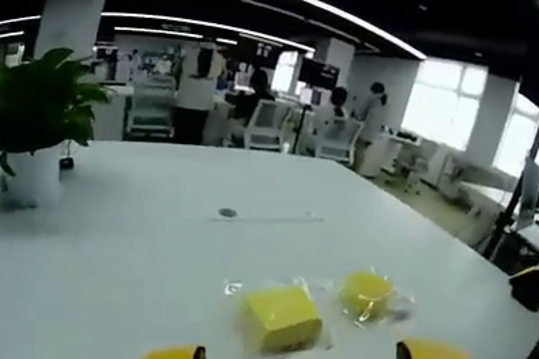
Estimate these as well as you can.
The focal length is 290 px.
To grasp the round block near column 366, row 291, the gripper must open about 81 mm.
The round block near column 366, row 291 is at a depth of 432 mm.
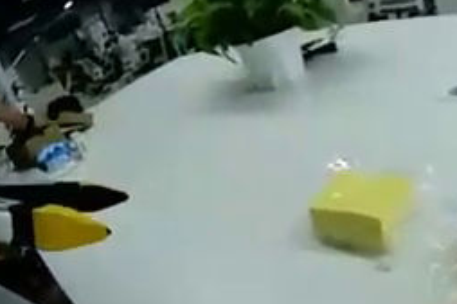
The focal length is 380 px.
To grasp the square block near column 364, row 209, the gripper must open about 97 mm.
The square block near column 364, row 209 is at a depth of 347 mm.
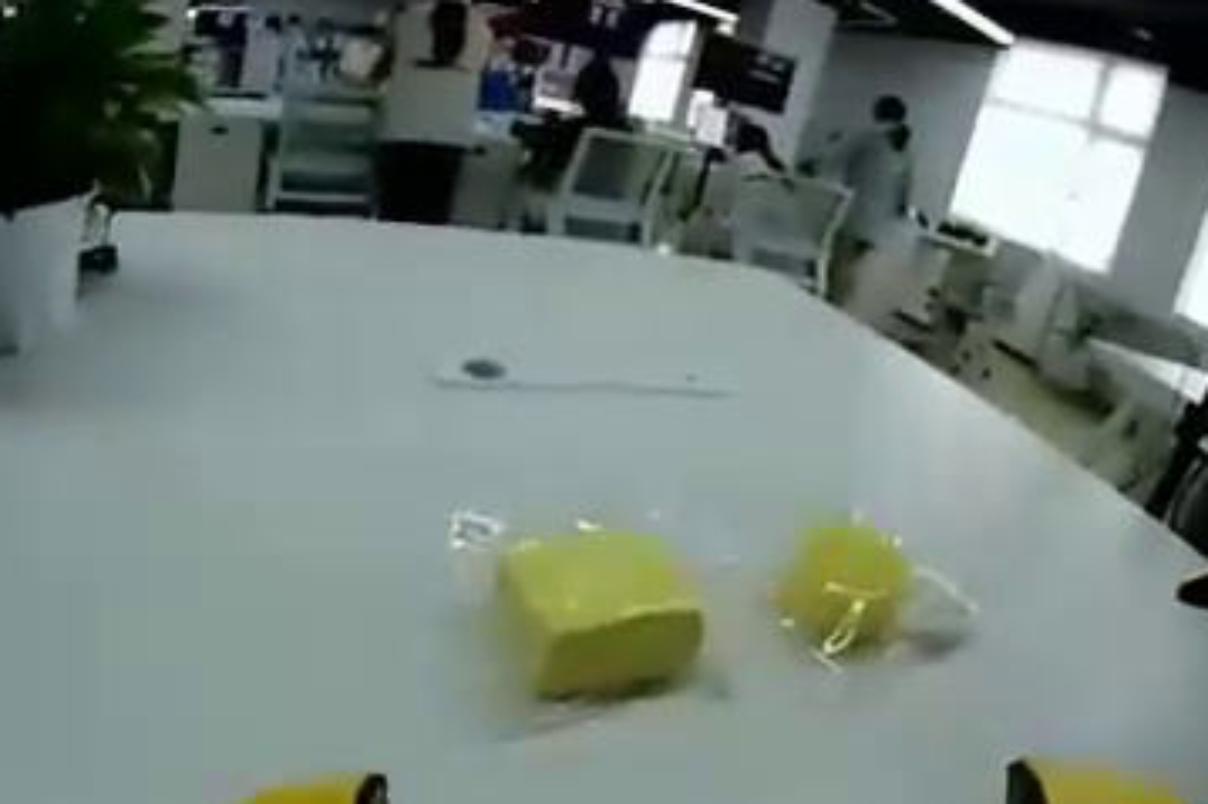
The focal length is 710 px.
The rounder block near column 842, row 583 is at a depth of 392 mm.
